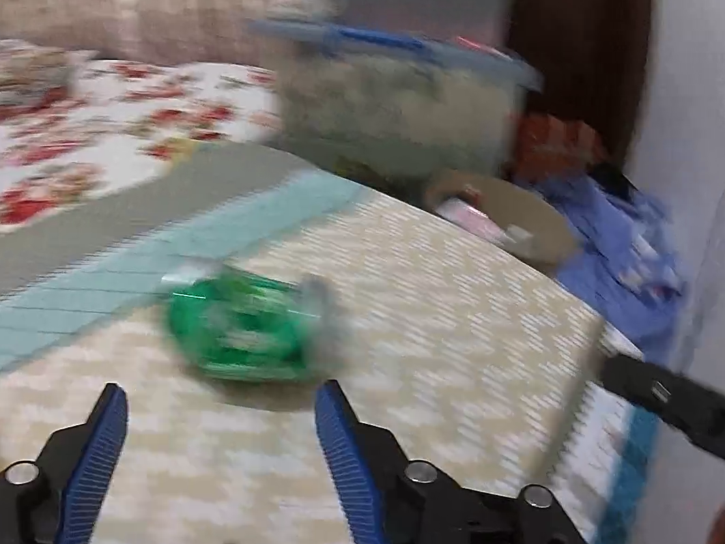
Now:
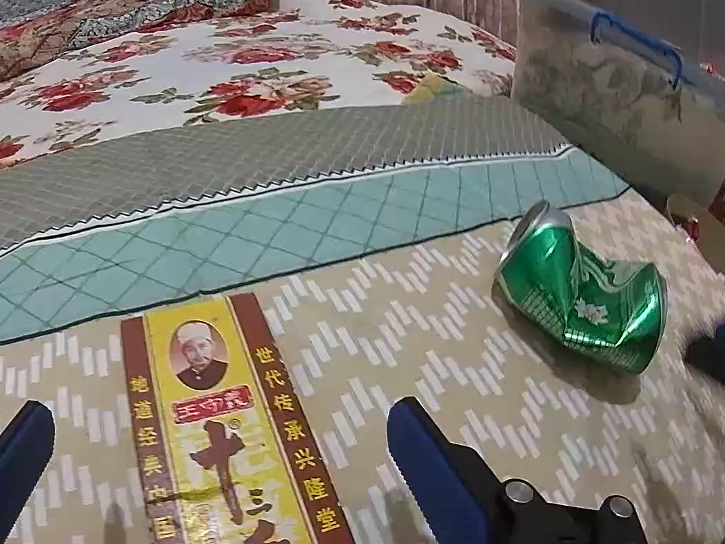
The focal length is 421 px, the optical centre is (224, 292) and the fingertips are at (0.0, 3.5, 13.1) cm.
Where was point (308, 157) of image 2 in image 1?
[42, 262]
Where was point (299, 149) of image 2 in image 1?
[38, 255]
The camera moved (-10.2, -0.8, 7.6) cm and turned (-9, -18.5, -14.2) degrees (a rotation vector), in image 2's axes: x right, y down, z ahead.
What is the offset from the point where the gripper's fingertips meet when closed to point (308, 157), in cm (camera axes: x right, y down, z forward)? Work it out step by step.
Match in image 1: (42, 262)
Lens distortion: too large to triangulate
Depth by eye ~ 32.6 cm
Right of the camera ~ 6.8 cm
Down from the camera ~ -11.1 cm
From the fingertips = (right, down, depth) - fingertips = (6.8, -11.1, 32.6) - (0.0, 3.5, 13.1) = (6.8, -14.6, 19.5) cm
If I closed now, would that point be between the fingertips? no
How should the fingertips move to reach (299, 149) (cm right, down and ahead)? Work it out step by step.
Match in image 1: (38, 255)
Lens distortion: too large to triangulate
Depth by eye ~ 33.8 cm
Right of the camera ~ 6.3 cm
Down from the camera ~ -12.2 cm
From the fingertips = (right, down, depth) - fingertips = (6.3, -12.2, 33.8) - (0.0, 3.5, 13.1) = (6.3, -15.7, 20.7) cm
If I closed now, would that point be between the fingertips? no
